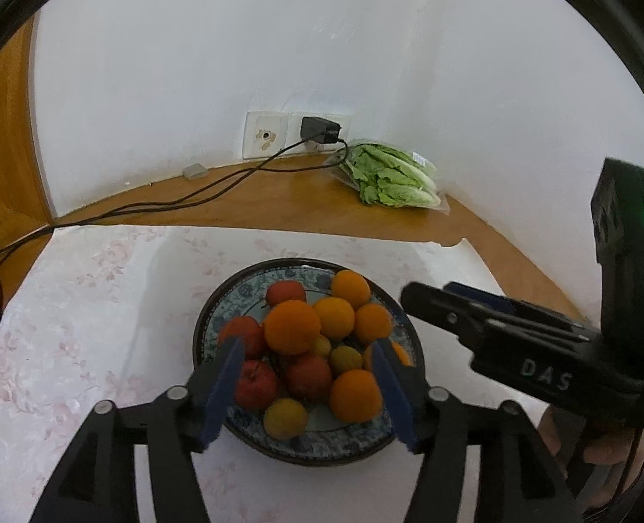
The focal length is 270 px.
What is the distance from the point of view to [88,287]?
0.174 m

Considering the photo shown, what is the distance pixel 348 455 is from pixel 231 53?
48.1cm

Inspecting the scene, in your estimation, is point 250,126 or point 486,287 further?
point 250,126

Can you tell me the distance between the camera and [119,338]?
15.5 cm

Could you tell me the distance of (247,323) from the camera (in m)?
0.163

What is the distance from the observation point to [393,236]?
1.211 ft

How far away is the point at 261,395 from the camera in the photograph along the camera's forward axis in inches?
5.39

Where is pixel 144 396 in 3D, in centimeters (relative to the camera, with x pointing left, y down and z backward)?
(11.8, 9.0, -13.2)

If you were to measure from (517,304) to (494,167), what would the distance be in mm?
506

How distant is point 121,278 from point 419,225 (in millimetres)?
422

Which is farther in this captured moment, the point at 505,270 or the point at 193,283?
the point at 505,270

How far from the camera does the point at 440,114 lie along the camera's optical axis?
0.531 meters

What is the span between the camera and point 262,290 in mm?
221

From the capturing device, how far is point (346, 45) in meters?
0.404

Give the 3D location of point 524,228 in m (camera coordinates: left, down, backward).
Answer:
(-0.474, -0.082, -0.484)

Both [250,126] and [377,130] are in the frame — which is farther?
[377,130]

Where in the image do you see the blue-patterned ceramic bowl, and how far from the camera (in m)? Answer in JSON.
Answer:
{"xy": [248, 288], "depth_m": 0.214}

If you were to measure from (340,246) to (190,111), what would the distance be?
295 millimetres
